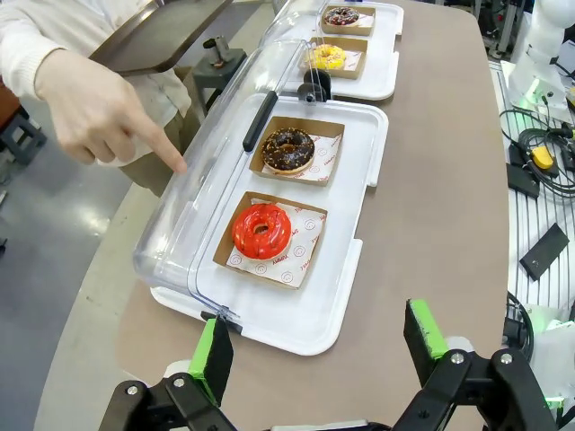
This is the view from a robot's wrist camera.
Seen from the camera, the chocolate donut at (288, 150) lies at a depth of 556 mm.
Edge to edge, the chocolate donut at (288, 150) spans 90 mm.
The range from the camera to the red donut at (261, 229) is 507 mm.
